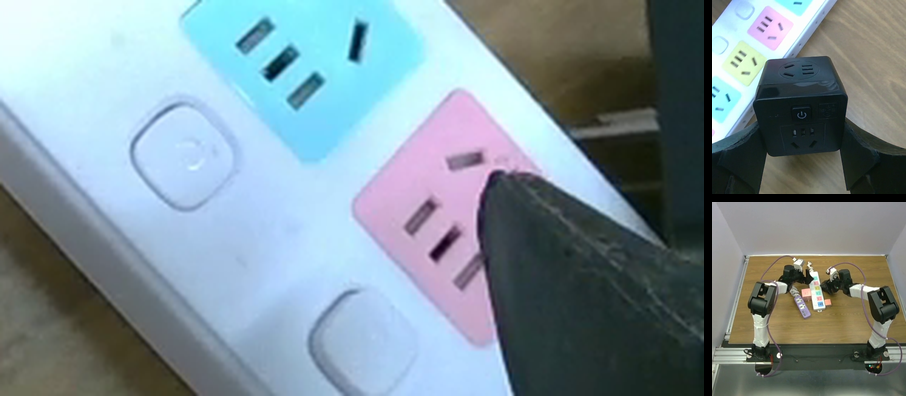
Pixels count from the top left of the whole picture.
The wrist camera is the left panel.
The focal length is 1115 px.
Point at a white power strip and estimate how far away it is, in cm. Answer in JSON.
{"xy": [239, 227], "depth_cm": 17.7}
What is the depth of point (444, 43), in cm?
20.0
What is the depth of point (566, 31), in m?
0.249
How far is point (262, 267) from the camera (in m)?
0.176
